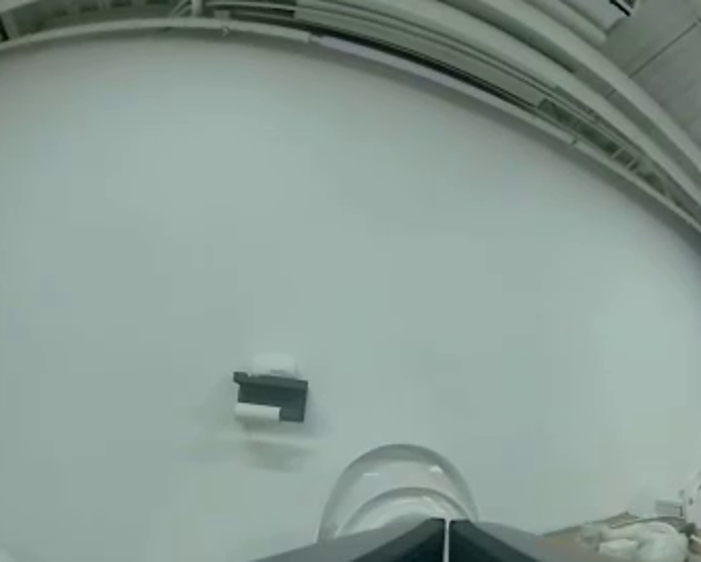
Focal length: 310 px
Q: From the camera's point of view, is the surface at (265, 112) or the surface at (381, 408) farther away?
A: surface at (265, 112)
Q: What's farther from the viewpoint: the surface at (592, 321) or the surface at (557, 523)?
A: surface at (592, 321)
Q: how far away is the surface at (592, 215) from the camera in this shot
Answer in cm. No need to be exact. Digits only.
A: 133
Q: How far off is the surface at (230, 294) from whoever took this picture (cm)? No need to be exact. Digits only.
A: 85
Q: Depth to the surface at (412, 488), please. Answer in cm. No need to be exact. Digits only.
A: 53
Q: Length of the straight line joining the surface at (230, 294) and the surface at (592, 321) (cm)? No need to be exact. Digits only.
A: 133
